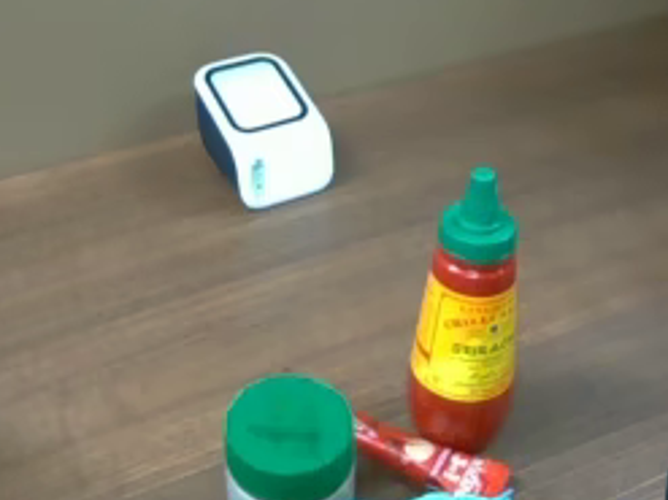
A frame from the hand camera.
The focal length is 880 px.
> Estimate how far from the lens the surface at column 617, row 31 is. Answer in a sentence.
In this image, the depth of the surface at column 617, row 31 is roughly 1023 mm.
> Let me know the depth of the surface at column 526, row 412. Answer in a sentence.
The camera sees the surface at column 526, row 412 at a depth of 566 mm.
> Guess how far the surface at column 612, row 185 is from the lens. Answer in a sentence.
The distance from the camera to the surface at column 612, row 185 is 769 mm.
> Which one is more distant from the lens: the surface at column 585, row 231 or the surface at column 66, row 363? Answer in a sentence.
Of the pair the surface at column 585, row 231 and the surface at column 66, row 363, the one farther out is the surface at column 585, row 231.
> depth of the surface at column 507, row 52
Answer in a sentence.
The range from the camera to the surface at column 507, row 52 is 976 mm.
> I need the actual distance from the surface at column 507, row 52 to the surface at column 585, row 231, not the on-screen one. Answer in a sentence.
The actual distance between the surface at column 507, row 52 and the surface at column 585, row 231 is close to 332 mm.
